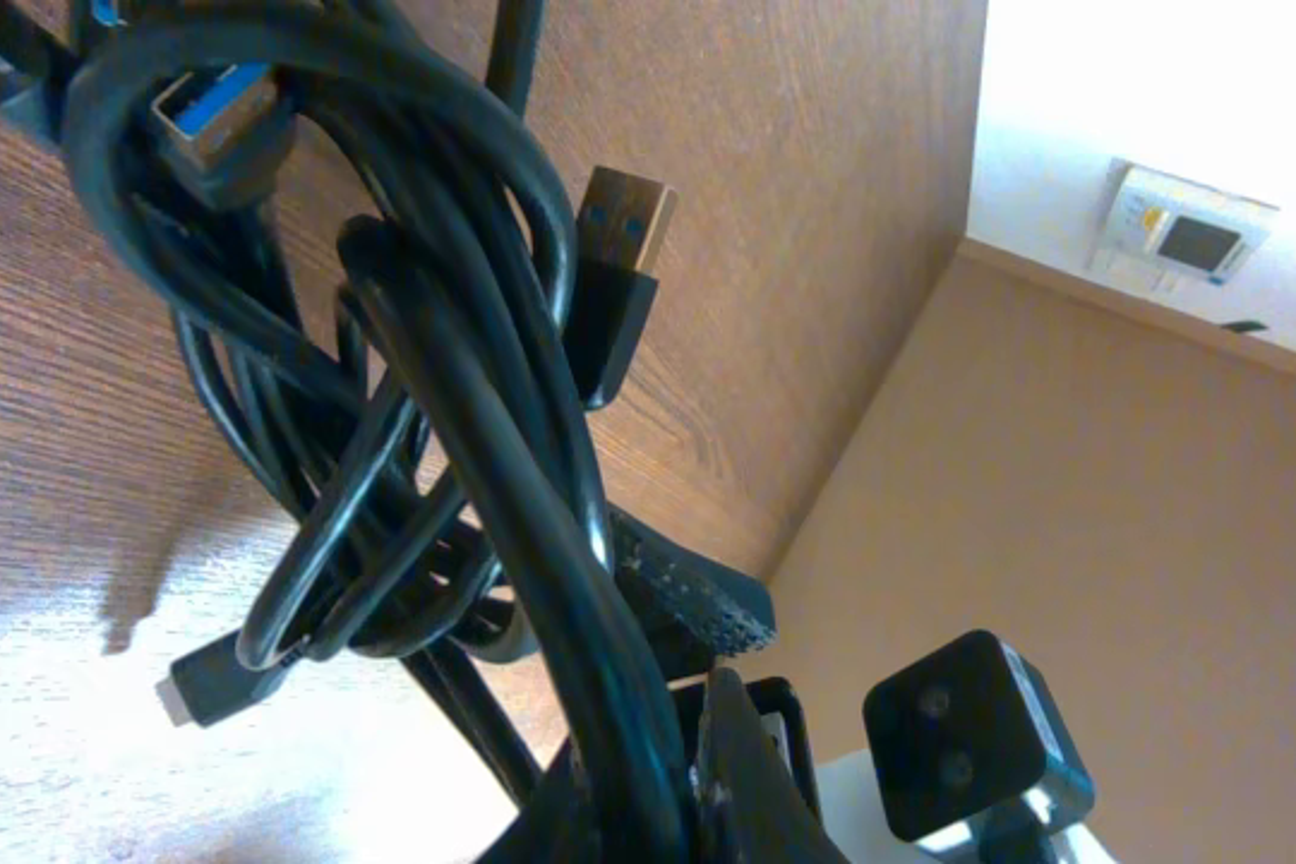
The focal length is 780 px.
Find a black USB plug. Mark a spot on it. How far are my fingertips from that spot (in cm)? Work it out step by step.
Where the fingertips would meet: pixel (677, 709), depth: about 9.5 cm
Black USB plug: pixel (212, 687), depth: about 22.4 cm
Ahead = object depth - fingertip depth = 22.4 - 9.5 = 12.9 cm
Right of the fingertips: about -13.6 cm
Down from the fingertips: about 4.0 cm
Total distance = sqrt(ahead^2 + right^2 + down^2) = sqrt(12.9^2 + (-13.6)^2 + 4.0^2) = 19.2 cm
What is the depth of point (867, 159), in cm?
53.0
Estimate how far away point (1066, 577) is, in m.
0.83
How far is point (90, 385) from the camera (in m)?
0.17
